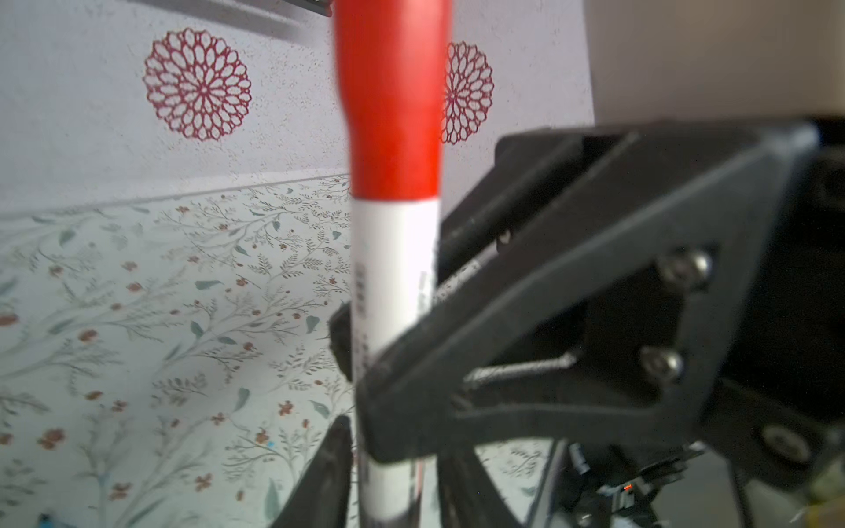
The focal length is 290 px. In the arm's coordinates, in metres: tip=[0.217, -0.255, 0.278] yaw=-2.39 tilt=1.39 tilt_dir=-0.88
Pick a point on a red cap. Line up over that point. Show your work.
Red cap: pixel (391, 35)
Spot straight below the gripper: (395, 431)
Error right in the image ≈ -0.031 m
Error up in the image ≈ 0.003 m
Image right, in the arm's axes = (cos(yaw), sin(yaw)) = (cos(-2.39), sin(-2.39)) = (-0.731, -0.683)
Image up, in the arm's axes = (-sin(yaw), cos(yaw)) = (0.683, -0.731)
Move = error right × image right + error up × image up = -0.031 × (-0.731, -0.683) + 0.003 × (0.683, -0.731) = (0.025, 0.019) m
New position = tip + move = (0.217, -0.255) + (0.025, 0.019) = (0.242, -0.236) m
Distance to move = √(0.025² + 0.019²) = 0.031 m
Already lined up (within 0.02 m)? 0.031 ≥ 0.02, so no
